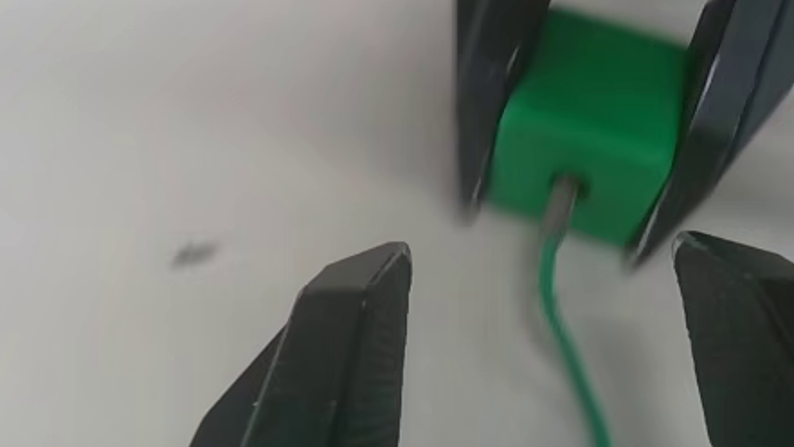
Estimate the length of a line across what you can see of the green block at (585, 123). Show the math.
Actual size ≈ 2.9 cm
Edges: (509, 99), (674, 152)
Size in the image = sqrt((674 - 509)^2 + (152 - 99)^2) = 173 px
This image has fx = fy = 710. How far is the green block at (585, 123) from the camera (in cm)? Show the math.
Depth = focal length * actual size / size in the image = 710 * 2.9 / 173 = 11.9 cm
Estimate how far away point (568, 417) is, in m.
0.115
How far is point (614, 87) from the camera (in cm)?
12.1
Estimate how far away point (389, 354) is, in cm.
7.9
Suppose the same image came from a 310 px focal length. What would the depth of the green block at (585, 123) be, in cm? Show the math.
Depth = focal length * actual size / size in the image = 310 * 2.9 / 173 = 5.2 cm
